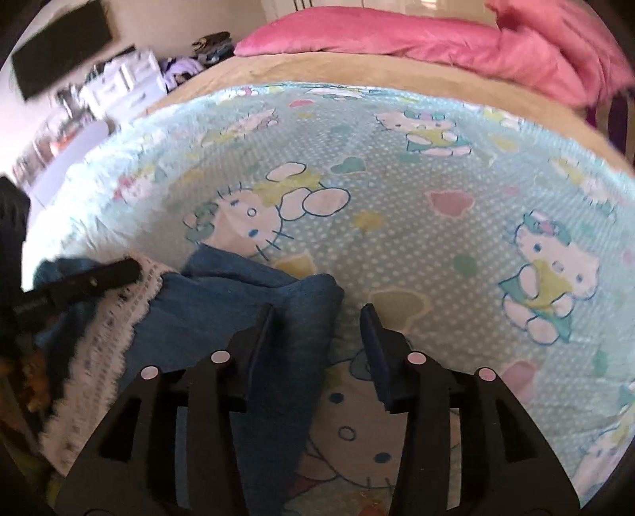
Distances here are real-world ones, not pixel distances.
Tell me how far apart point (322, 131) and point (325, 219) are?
0.421 feet

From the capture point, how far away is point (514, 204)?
143 mm

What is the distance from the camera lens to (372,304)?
0.12 meters

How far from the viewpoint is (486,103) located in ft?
0.85

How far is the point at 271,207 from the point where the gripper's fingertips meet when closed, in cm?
9.3

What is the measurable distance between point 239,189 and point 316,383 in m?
0.17

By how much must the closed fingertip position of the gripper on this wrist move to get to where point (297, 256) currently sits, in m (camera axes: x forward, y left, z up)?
(0.020, 0.013, 0.035)

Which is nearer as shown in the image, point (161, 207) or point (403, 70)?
point (161, 207)

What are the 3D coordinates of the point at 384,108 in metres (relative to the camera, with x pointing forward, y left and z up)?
(0.255, -0.082, 0.178)

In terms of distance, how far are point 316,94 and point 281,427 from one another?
387 millimetres

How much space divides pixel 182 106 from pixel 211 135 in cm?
31.0

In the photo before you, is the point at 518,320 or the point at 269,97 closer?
the point at 518,320

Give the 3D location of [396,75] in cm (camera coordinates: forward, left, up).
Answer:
(34.8, -14.6, 32.9)

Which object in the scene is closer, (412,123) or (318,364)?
(318,364)

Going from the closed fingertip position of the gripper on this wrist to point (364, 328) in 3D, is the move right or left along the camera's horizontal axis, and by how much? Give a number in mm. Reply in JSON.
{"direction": "right", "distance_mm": 20}

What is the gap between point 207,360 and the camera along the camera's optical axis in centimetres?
7.1

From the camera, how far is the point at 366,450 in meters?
0.08

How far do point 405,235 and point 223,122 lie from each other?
0.32 meters

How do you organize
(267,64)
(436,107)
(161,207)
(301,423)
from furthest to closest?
(267,64)
(436,107)
(161,207)
(301,423)

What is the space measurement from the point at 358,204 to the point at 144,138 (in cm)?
50.9

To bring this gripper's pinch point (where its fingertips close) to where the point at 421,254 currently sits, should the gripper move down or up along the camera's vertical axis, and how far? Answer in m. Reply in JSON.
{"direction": "up", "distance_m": 0.036}

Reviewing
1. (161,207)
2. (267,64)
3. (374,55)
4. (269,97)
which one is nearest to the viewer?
(161,207)

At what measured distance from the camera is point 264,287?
0.13 meters

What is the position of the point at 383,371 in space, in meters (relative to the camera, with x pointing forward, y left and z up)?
(0.073, -0.022, -0.039)

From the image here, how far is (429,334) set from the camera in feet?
0.35

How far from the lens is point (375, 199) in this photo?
0.17 m

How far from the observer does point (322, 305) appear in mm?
113
